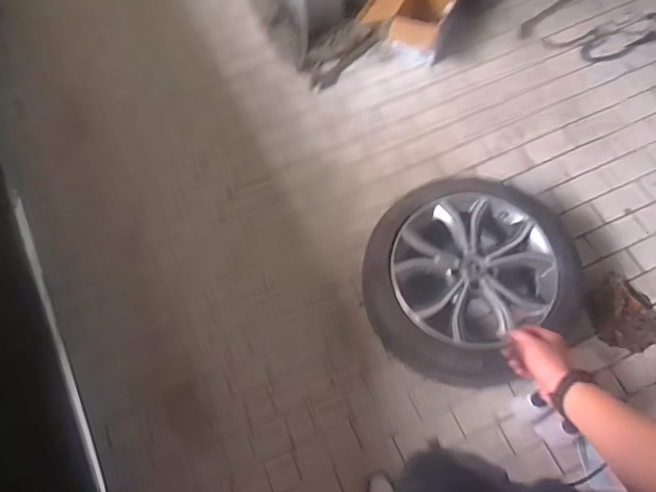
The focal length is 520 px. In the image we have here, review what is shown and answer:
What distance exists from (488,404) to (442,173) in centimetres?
85.6

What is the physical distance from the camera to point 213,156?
2.034 metres

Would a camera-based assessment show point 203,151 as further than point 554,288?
Yes

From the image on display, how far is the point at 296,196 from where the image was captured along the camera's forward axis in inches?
76.67

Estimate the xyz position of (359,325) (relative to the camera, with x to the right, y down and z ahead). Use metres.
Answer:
(0.103, 0.259, 1.718)

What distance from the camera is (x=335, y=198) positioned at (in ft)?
6.296

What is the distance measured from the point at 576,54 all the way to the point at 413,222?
1.133 meters

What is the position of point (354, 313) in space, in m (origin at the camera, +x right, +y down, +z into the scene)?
(0.088, 0.223, 1.738)

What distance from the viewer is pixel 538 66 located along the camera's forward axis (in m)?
2.057

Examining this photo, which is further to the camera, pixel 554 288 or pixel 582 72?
pixel 582 72

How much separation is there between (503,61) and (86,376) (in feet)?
6.370

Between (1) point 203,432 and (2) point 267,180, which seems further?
(2) point 267,180

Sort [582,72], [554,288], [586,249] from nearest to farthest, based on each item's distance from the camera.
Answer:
[554,288]
[586,249]
[582,72]

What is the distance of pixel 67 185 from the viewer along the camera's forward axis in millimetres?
2367

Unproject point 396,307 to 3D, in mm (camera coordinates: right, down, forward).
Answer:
(201, 181, 1535)

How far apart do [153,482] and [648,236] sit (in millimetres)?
1822

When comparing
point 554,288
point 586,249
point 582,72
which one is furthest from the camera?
point 582,72

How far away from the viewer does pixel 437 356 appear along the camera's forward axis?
1511mm

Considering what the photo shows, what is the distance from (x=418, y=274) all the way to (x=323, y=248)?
1.362ft

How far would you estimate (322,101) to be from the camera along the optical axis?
2152mm

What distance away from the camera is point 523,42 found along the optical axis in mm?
2301

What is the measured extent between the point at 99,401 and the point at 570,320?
1.522 m

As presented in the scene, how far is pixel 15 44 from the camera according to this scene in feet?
7.438
